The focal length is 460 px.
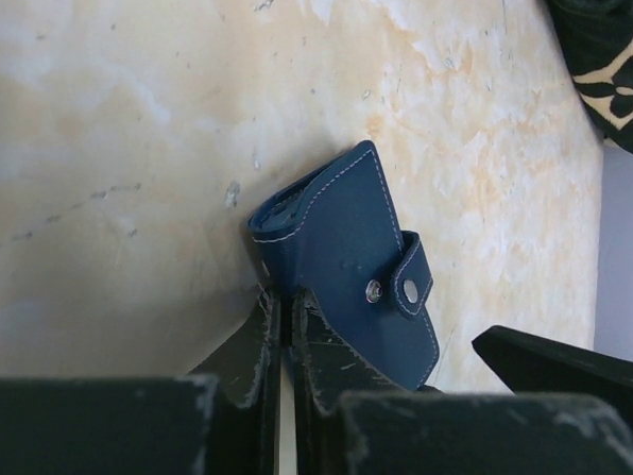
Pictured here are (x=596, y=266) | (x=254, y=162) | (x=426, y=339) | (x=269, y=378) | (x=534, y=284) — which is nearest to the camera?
(x=269, y=378)

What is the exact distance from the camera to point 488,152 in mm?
304

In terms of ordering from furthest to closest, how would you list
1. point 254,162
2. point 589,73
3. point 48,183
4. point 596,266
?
point 596,266
point 589,73
point 254,162
point 48,183

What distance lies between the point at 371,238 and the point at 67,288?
104mm

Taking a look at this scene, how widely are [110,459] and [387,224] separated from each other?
0.16 meters

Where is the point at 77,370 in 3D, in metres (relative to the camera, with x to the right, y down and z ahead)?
(-0.058, 0.032, 0.106)

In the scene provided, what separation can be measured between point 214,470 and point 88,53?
10.8 centimetres

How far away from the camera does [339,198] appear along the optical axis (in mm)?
155

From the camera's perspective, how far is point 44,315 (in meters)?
0.10

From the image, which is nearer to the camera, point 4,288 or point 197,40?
point 4,288

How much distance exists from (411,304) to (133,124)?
0.394 feet

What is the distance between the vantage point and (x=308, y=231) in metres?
0.14

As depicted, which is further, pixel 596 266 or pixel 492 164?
pixel 596 266

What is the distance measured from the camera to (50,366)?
0.10m

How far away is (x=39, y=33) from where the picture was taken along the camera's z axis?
98 millimetres

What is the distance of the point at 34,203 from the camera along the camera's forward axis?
9.8cm

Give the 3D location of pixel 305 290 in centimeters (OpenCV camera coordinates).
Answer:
(-0.3, 1.6, 13.6)

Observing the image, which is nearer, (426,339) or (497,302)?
(426,339)

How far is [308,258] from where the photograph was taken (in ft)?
0.47

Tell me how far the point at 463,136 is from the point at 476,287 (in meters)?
0.09

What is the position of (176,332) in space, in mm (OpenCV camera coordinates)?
(-40, 27, 128)

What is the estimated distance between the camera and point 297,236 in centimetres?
13.2
